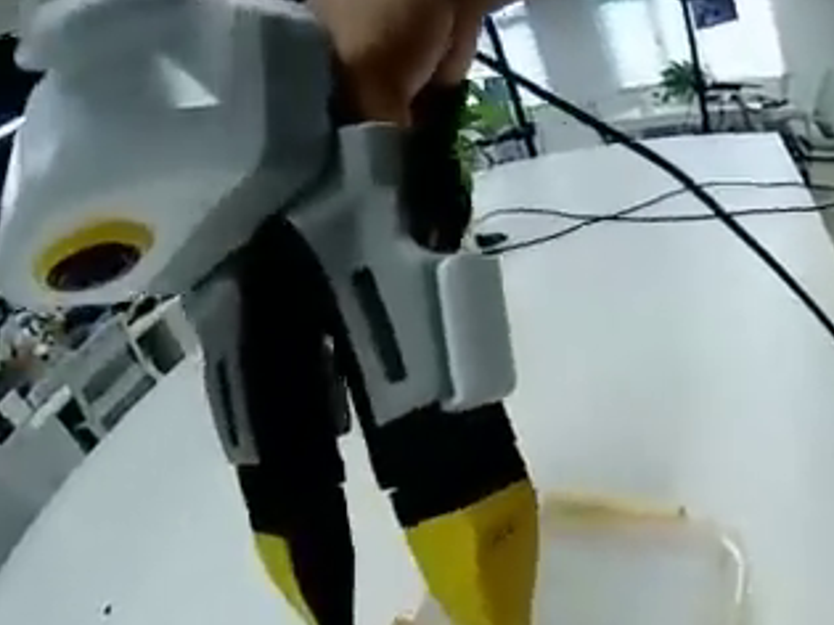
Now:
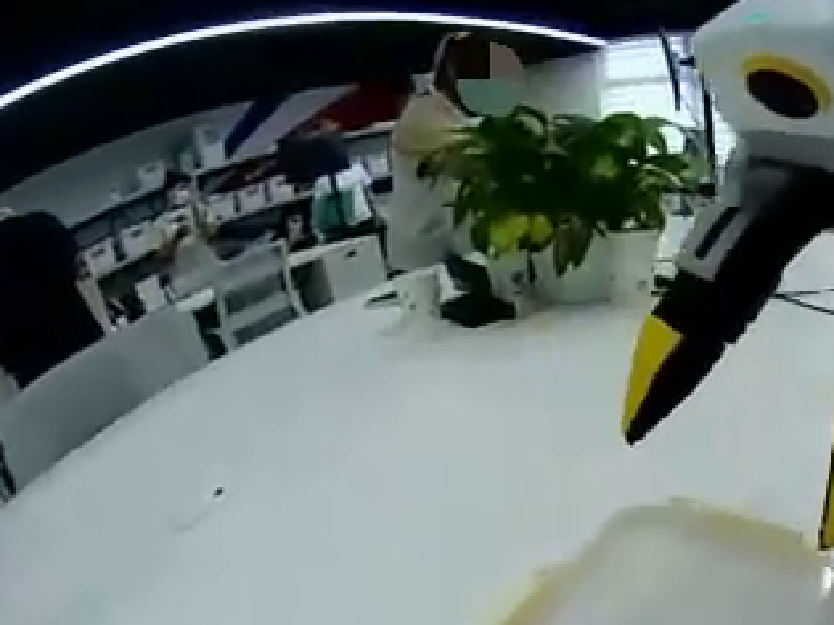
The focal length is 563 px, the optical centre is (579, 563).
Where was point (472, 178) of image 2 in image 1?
hidden
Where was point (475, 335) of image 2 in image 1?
hidden
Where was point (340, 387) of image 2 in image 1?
[195, 456]
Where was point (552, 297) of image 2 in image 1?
hidden
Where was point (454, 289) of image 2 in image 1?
hidden
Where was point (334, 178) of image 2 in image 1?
hidden
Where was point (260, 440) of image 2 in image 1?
[134, 539]
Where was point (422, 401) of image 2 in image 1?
hidden
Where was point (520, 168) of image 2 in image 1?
hidden
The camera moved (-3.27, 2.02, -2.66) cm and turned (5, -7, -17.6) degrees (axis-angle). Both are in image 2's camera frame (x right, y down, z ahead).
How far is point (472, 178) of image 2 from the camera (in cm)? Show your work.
In image 1: hidden, so can't triangulate
Estimated depth ≈ 65.3 cm
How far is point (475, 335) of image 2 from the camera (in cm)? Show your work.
In image 1: hidden, so can't triangulate
Estimated depth ≈ 69.0 cm
